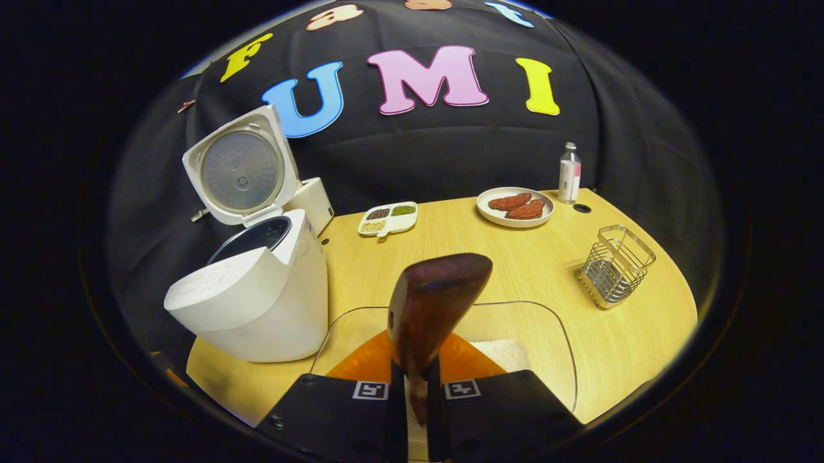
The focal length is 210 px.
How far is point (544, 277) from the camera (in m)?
0.280
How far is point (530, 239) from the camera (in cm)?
37.5
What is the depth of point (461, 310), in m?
0.065
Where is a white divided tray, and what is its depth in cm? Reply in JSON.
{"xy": [396, 224], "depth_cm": 51.3}
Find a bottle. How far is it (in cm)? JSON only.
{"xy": [570, 161], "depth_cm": 39.8}
